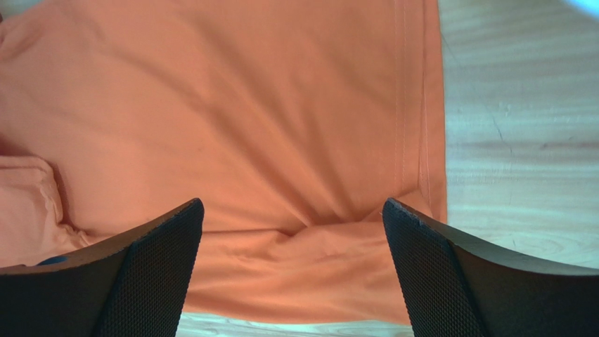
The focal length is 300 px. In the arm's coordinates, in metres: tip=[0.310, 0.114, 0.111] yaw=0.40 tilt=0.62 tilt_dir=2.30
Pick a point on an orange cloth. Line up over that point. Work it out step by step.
Orange cloth: at (252, 104)
Spot straight below the gripper: (325, 152)
Error right in the image ≈ -0.059 m
Error up in the image ≈ 0.037 m
Image right, in the arm's axes = (cos(yaw), sin(yaw)) = (cos(0.40), sin(0.40)) = (0.921, 0.389)
Image up, in the arm's axes = (-sin(yaw), cos(yaw)) = (-0.389, 0.921)
Move = error right * image right + error up * image up = -0.059 * (0.921, 0.389) + 0.037 * (-0.389, 0.921) = (-0.069, 0.011) m
New position = tip + move = (0.310, 0.114) + (-0.069, 0.011) = (0.241, 0.125) m
Distance to move = sqrt((-0.069)^2 + 0.011^2) = 0.070 m
Already lined up (within 0.02 m)? 0.070 >= 0.02, so no
